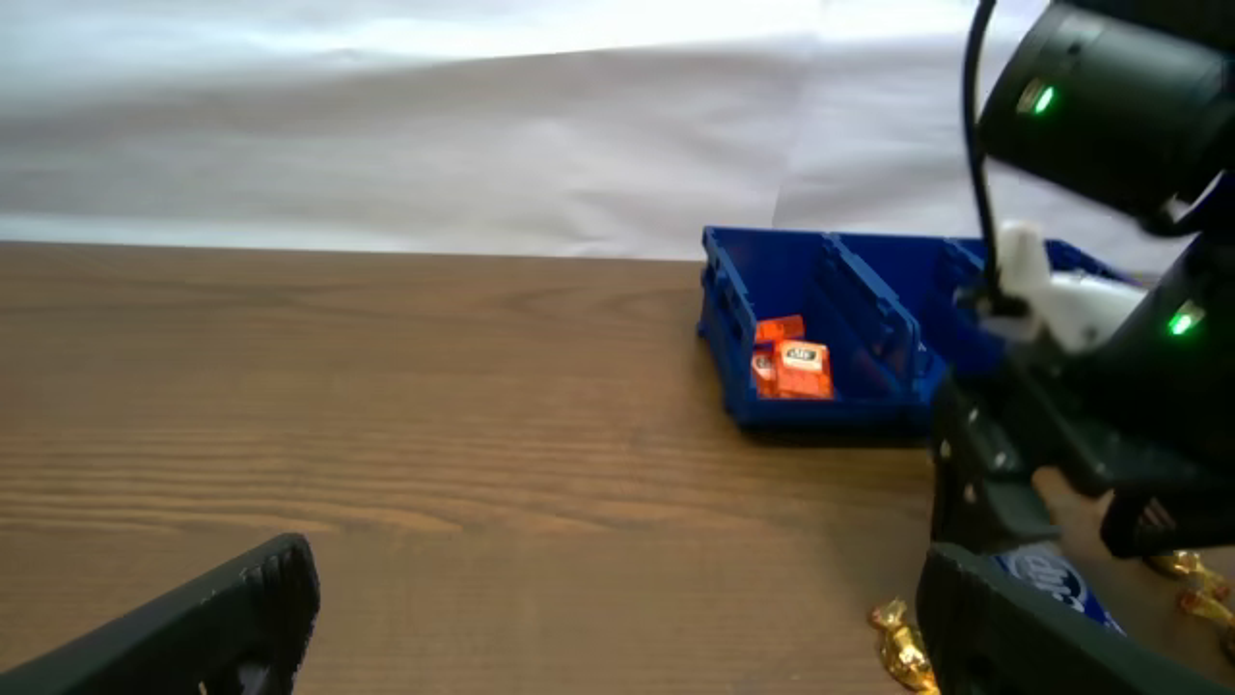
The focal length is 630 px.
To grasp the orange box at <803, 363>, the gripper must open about 34 mm.
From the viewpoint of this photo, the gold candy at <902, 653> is 269 mm away.
